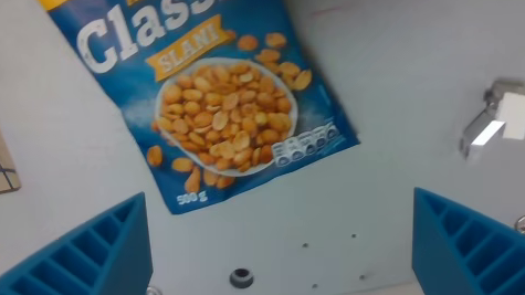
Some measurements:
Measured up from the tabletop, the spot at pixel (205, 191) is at 2.0 cm.
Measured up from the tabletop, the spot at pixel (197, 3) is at 3.8 cm.
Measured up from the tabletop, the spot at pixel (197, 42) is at 3.8 cm.
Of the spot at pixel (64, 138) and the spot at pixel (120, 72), the spot at pixel (64, 138) is lower.
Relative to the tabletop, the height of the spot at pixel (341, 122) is 1.5 cm.
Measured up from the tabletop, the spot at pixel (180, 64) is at 3.5 cm.
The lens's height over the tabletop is 42.0 cm.
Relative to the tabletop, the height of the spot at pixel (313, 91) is 3.0 cm.
